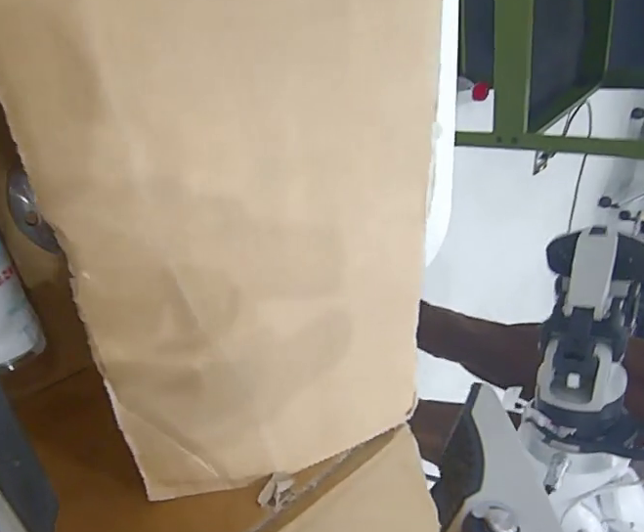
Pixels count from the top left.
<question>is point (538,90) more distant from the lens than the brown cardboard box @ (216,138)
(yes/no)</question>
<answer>Yes</answer>
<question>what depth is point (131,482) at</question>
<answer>0.173 meters</answer>
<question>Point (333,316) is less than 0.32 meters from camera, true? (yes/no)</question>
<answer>Yes</answer>
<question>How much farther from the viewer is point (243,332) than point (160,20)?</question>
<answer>0.036 meters</answer>
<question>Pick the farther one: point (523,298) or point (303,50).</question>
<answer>Point (523,298)</answer>
